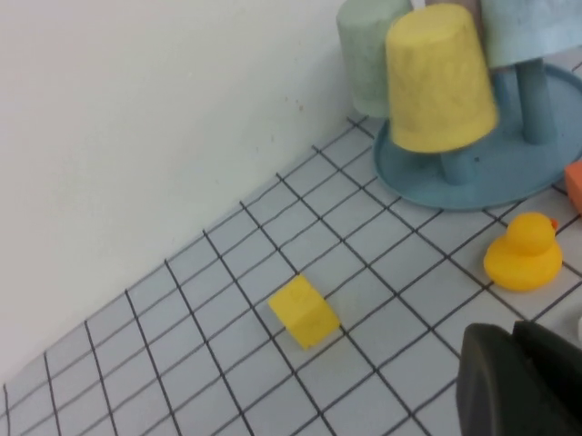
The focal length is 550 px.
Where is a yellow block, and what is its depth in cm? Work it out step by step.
Location: (297, 304)
Edges: (284, 287), (324, 337)
Size in the image = sqrt((324 - 284)**2 + (337 - 287)**2) = 64 px
Physical size ~ 4.7 cm
Depth = focal length * physical size / size in the image = 550 * 4.7 / 64 = 40.4 cm
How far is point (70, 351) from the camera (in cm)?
52.0
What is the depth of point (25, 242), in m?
0.48
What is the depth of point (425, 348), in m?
0.38
